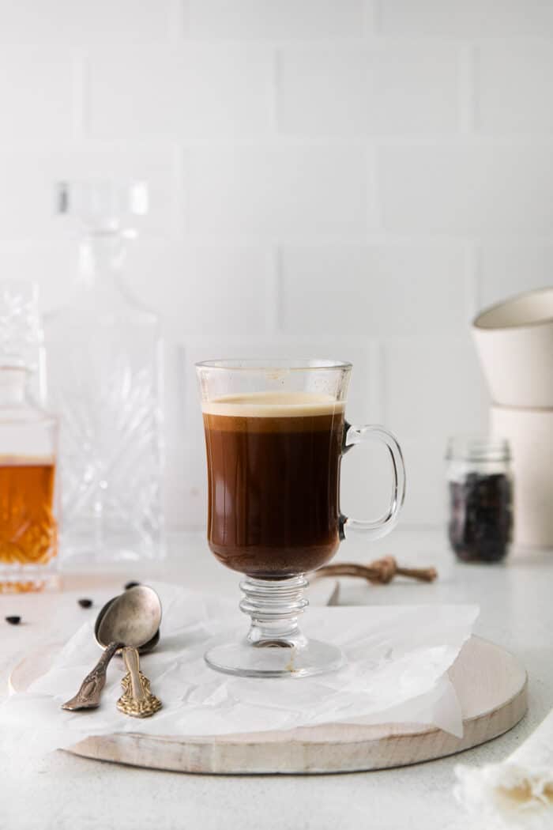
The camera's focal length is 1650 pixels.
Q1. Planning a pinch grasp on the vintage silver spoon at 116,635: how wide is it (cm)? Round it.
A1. around 2 cm

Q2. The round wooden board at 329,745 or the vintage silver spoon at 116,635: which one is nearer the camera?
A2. the round wooden board

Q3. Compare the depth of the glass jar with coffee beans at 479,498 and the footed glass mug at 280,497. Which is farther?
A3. the glass jar with coffee beans

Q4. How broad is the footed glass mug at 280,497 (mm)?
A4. around 92 mm

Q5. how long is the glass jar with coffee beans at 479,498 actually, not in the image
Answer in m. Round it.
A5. around 0.08 m

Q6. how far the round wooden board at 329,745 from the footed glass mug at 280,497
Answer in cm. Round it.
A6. around 14 cm

